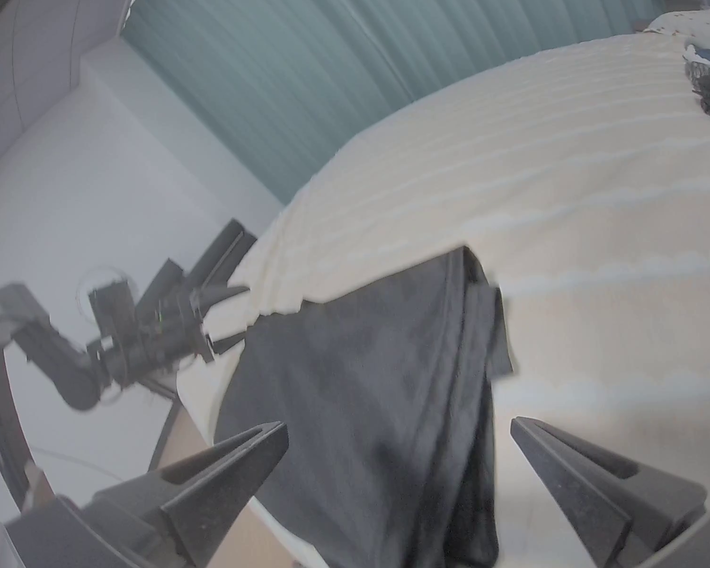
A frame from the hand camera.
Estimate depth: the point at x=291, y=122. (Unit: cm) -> It's roughly 168 cm from the lens.
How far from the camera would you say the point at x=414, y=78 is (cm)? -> 116 cm or so.
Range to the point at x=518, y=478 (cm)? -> Estimated at 8 cm.
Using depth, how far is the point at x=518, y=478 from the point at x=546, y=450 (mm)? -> Somewhere around 54 mm.
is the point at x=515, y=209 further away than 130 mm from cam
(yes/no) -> yes
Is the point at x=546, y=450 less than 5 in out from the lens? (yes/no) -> yes
